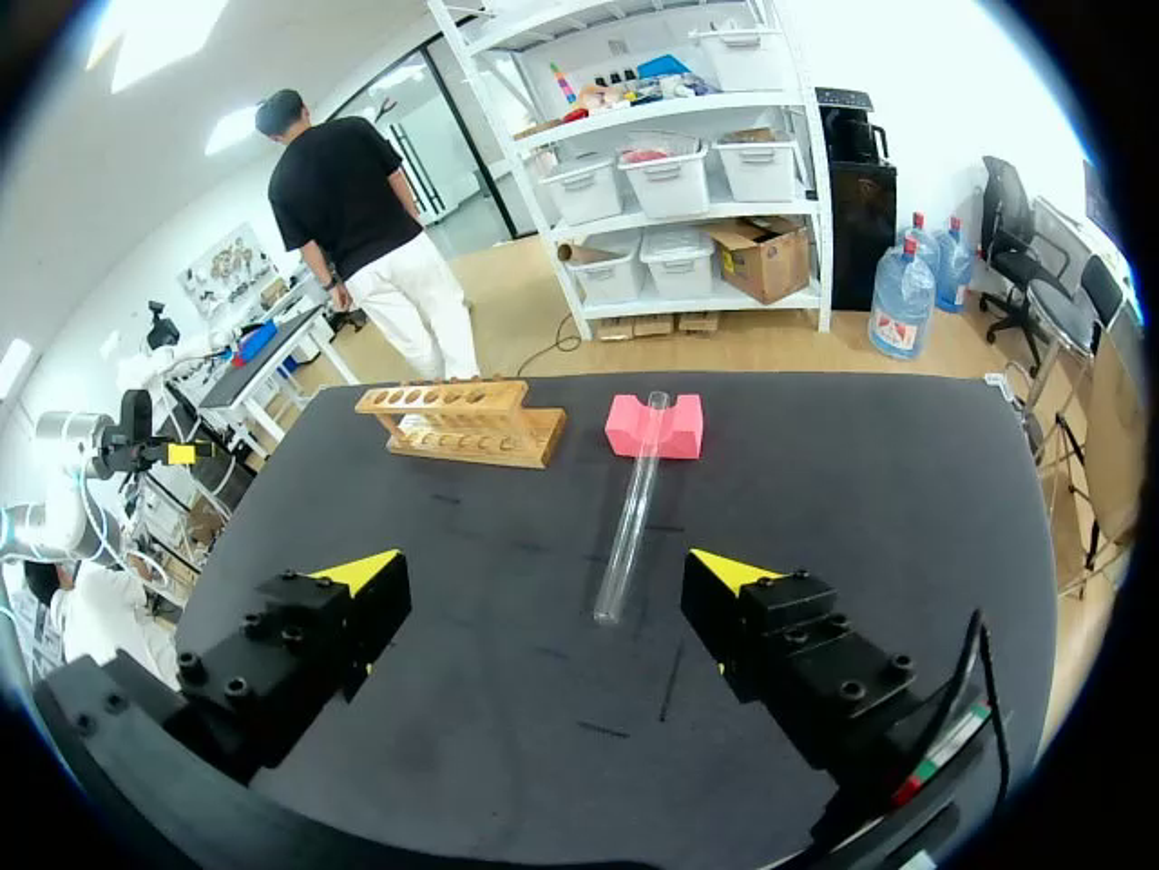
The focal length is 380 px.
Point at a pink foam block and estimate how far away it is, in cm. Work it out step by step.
Pixel: (681, 421)
Edges: (605, 426), (701, 426)
Size in pixels = 701 - 605 = 96 px
True size ~ 8.2 cm
Depth = focal length * true size / size in pixels = 380 * 8.2 / 96 = 32.5 cm
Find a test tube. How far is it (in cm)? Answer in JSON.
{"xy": [625, 548], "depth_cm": 27.4}
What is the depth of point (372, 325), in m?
3.405
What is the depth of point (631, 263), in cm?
149.4
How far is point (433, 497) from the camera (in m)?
0.399
